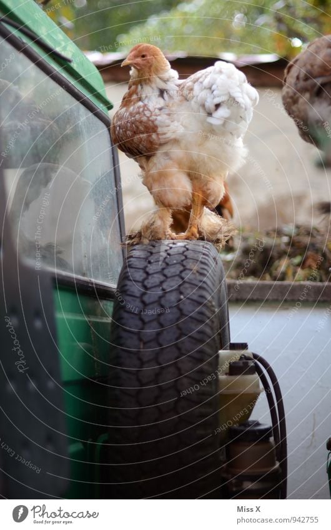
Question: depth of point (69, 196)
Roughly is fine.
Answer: The camera is 167 cm from point (69, 196).

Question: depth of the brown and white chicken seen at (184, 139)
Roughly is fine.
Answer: The camera is 169 cm from the brown and white chicken seen at (184, 139).

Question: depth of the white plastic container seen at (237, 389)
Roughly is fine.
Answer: The camera is 161 cm from the white plastic container seen at (237, 389).

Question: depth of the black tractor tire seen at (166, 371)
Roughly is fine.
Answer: The camera is 145 cm from the black tractor tire seen at (166, 371).

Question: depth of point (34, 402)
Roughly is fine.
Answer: The camera is 136 cm from point (34, 402).

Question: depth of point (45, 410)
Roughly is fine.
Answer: The camera is 137 cm from point (45, 410).

